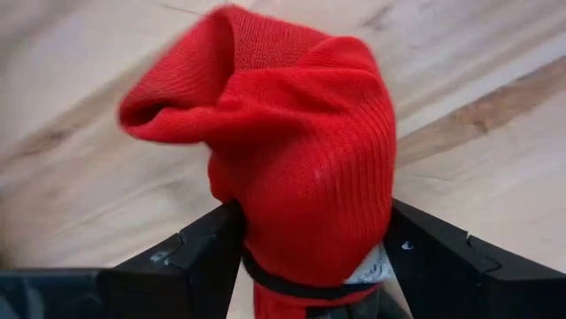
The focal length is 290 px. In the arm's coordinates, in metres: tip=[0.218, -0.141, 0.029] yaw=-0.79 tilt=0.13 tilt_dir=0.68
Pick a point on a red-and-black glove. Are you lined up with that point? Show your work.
Red-and-black glove: at (301, 159)
Where the gripper would land: (311, 212)
Error right in the picture ≈ -0.006 m
Error up in the picture ≈ 0.025 m
Picture right, in the arm's axes = (cos(yaw), sin(yaw)) = (cos(-0.79), sin(-0.79)) = (0.704, -0.710)
Picture up, in the arm's axes = (-sin(yaw), cos(yaw)) = (0.710, 0.704)
Move = error right × picture right + error up × picture up = -0.006 × (0.704, -0.710) + 0.025 × (0.710, 0.704) = (0.014, 0.022) m
New position = tip + move = (0.218, -0.141) + (0.014, 0.022) = (0.232, -0.119) m
Distance to move = √(0.014² + 0.022²) = 0.026 m
Lined up (within 0.02 m)? 0.026 ≥ 0.02, so no
